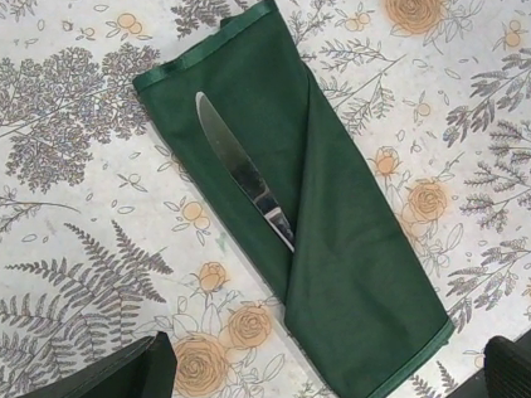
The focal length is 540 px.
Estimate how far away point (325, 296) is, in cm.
33.5
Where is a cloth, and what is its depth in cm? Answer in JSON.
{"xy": [369, 325], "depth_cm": 33.7}
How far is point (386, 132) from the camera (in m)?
0.37
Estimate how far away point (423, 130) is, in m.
0.38
